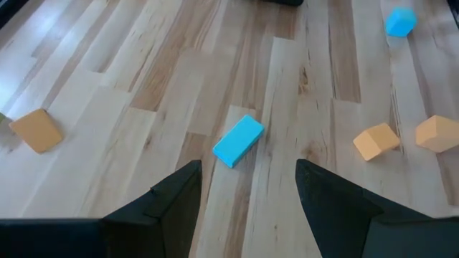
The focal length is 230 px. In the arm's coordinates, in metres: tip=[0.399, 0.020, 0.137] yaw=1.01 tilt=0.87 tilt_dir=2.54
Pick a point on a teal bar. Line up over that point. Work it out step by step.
Teal bar: pixel (238, 140)
Where the gripper would land: (235, 221)
Offset right in the picture ~ 0.003 m
Offset up in the picture ~ 0.085 m
Picture right, in the arm's axes = (cos(yaw), sin(yaw)) = (cos(1.01), sin(1.01)) = (0.532, 0.847)
Picture up, in the arm's axes = (-sin(yaw), cos(yaw)) = (-0.847, 0.532)
Move = offset right * picture right + offset up * picture up = 0.003 * (0.532, 0.847) + 0.085 * (-0.847, 0.532) = (-0.070, 0.048) m
Goal = tip + move = (0.399, 0.020) + (-0.070, 0.048) = (0.329, 0.068) m
Length of the move = sqrt((-0.070)**2 + 0.048**2) = 0.085 m
Lined up before the move (within 0.02 m)? 0.085 >= 0.02, so no
